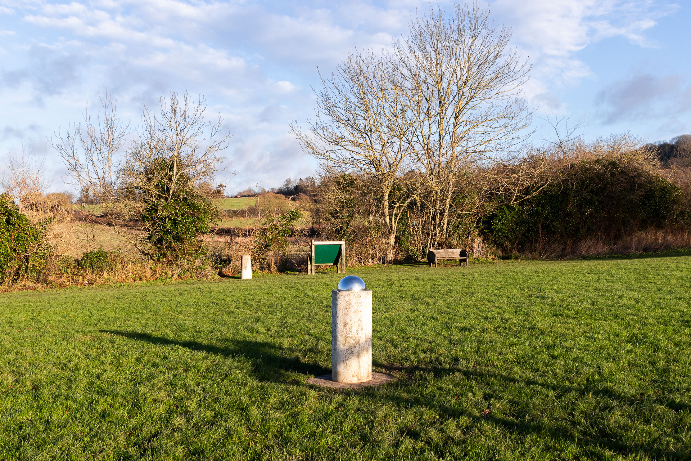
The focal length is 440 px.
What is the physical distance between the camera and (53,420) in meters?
3.58

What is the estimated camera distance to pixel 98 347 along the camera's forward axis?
5.86 m

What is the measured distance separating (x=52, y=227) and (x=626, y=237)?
22.7 metres

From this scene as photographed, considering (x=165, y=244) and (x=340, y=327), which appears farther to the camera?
(x=165, y=244)

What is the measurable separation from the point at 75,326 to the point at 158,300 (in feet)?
7.99

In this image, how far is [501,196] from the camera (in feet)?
63.9

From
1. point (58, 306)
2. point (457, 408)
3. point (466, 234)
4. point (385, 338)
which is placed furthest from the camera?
point (466, 234)

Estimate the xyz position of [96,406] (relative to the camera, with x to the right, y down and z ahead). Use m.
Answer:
(-2.17, 1.53, 3.84)

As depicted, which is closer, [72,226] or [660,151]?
[72,226]

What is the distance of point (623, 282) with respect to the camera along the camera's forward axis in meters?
10.2

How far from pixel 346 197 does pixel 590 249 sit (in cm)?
1111

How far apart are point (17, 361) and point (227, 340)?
8.02 ft

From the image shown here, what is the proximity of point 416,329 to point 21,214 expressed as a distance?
11905 millimetres

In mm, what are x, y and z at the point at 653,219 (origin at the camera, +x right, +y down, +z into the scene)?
(14508, -500, 20781)

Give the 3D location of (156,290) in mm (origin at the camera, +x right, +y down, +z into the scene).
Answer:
(-4916, 1551, 11484)

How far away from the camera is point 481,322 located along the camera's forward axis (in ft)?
22.2

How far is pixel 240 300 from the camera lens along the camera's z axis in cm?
948

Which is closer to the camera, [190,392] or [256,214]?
[190,392]

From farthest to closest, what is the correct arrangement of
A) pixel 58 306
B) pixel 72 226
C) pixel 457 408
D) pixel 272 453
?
pixel 72 226 > pixel 58 306 > pixel 457 408 > pixel 272 453

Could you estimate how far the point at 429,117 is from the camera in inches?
730

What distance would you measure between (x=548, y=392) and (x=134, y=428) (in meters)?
3.54

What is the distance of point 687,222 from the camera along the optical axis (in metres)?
21.0

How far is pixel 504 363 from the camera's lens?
4.87 m
